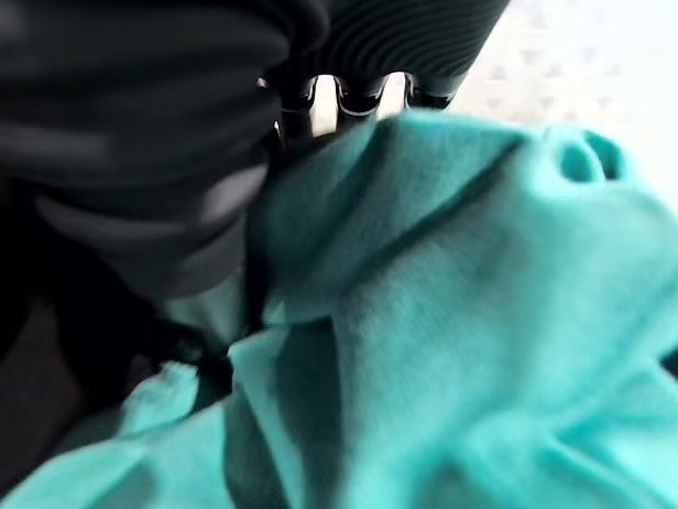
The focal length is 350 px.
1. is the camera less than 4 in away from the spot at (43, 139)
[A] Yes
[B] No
[A] Yes
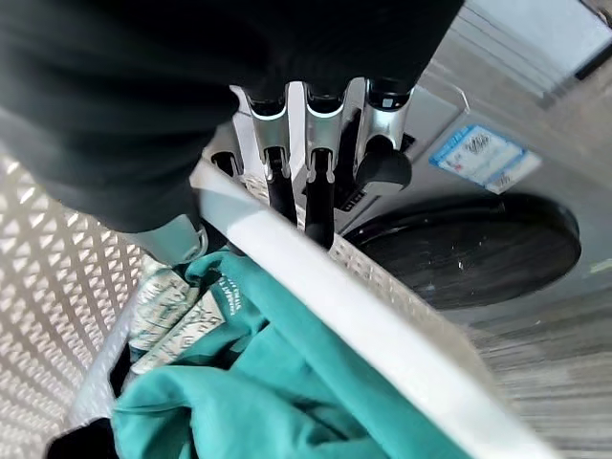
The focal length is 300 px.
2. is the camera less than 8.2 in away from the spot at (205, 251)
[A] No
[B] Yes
[B] Yes
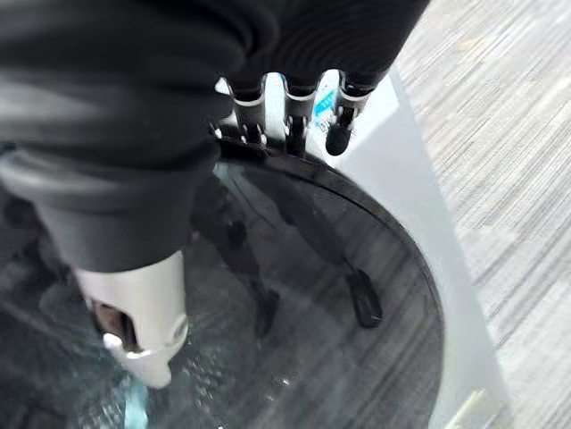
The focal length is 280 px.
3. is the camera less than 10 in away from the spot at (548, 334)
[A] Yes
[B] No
[B] No
